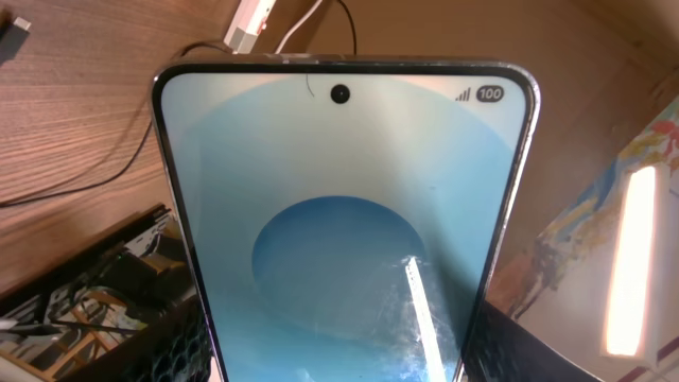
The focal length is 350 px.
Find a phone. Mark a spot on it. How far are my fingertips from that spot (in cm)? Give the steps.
Where the fingertips would meet: pixel (336, 313), depth ~ 9.5 cm
Phone: pixel (345, 159), depth ~ 6.9 cm
Forward = object depth - fingertip depth = 6.9 - 9.5 = -2.6 cm
Right of the fingertips ~ 0.2 cm
Down from the fingertips ~ -4.0 cm
Distance = sqrt(forward**2 + right**2 + down**2) = sqrt((-2.6)**2 + 0.2**2 + (-4.0)**2) = 4.8 cm
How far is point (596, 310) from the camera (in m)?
2.099
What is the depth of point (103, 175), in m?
0.410
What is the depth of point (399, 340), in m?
0.089
